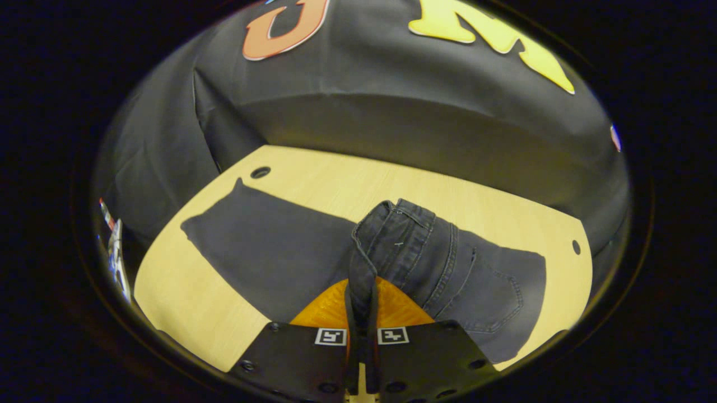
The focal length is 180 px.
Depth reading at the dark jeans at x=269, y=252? about 21.4 cm
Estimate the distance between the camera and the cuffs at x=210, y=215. about 26.7 cm
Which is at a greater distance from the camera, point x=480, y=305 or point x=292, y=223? point x=292, y=223
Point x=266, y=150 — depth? about 49.2 cm
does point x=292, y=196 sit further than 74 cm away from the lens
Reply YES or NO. NO
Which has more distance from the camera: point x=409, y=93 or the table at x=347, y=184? the table at x=347, y=184
